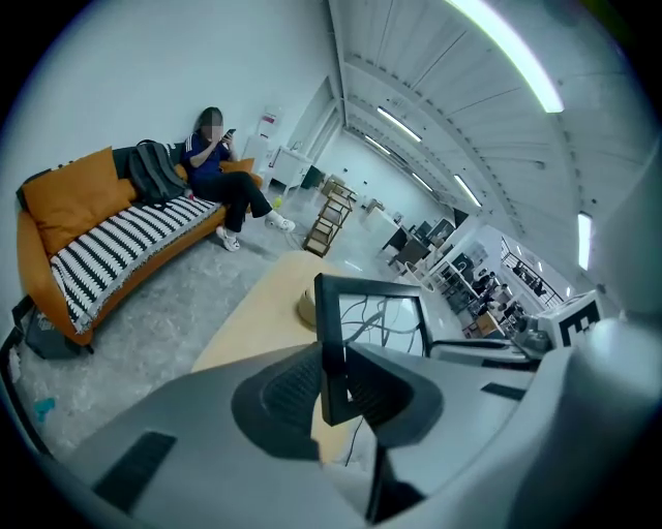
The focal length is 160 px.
How far is the spot at pixel <242, 184> from the spot at pixel <414, 339>?
(A) 1.8 feet
(B) 8.2 feet
(C) 3.9 feet
Answer: (C) 3.9 feet
How far is the spot at pixel <332, 272> from the spot at pixel <385, 145>?
(A) 5.5 feet
(B) 10.0 feet
(C) 3.0 feet
(D) 18.1 feet
Answer: (D) 18.1 feet
How far is the spot at pixel <432, 211> from the spot at pixel <446, 199>?
(A) 1.5 feet
(B) 3.2 feet
(C) 2.2 feet
Answer: (C) 2.2 feet
The spot at pixel <432, 211> or the spot at pixel <414, 339>, which one's closer?
(A) the spot at pixel <432, 211>
(B) the spot at pixel <414, 339>
Answer: (B) the spot at pixel <414, 339>
